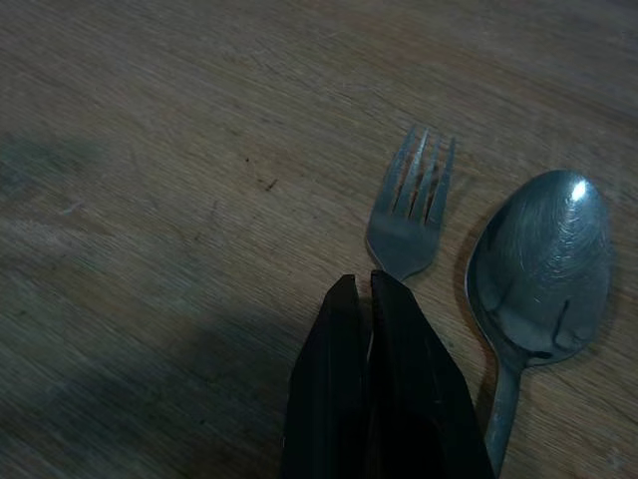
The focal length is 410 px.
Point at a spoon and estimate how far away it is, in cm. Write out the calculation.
Position in the image: (539, 265)
Endpoints: (480, 328), (603, 313)
Size in pixels = √((603 - 480)² + (328 - 313)²) = 124 px
Physical size ≈ 3.2 cm
Depth = focal length · physical size / size in pixels = 410 · 3.2 / 124 = 10.6 cm
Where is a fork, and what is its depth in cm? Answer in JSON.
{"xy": [410, 215], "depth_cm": 12.4}
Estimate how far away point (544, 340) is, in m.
0.10
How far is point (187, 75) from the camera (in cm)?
15.6
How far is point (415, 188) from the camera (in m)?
0.13
